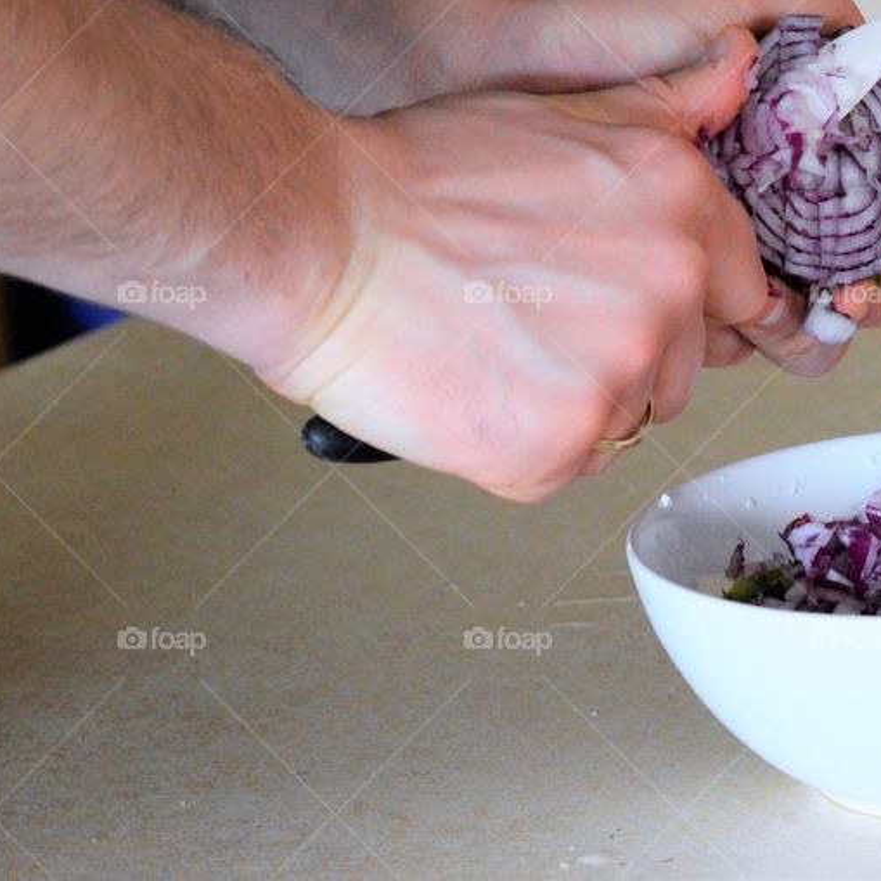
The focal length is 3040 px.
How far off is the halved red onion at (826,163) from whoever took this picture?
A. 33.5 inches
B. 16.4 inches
A
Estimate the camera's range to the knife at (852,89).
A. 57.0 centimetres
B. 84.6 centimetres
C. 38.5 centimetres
B
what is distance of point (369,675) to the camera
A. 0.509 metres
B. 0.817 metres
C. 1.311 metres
B
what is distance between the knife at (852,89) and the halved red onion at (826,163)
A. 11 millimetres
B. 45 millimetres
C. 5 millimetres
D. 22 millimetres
D
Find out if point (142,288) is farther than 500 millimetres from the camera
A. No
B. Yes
B
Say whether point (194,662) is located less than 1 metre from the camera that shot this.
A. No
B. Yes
B
